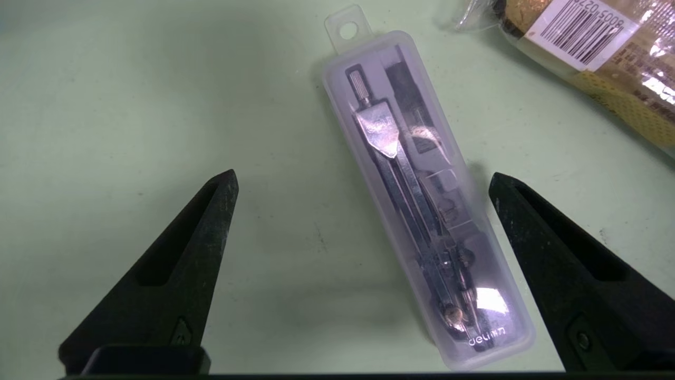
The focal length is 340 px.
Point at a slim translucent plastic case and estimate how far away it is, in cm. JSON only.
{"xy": [376, 79], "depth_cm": 12.3}
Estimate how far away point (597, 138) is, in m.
0.132
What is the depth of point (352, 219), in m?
0.141
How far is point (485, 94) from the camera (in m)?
0.135
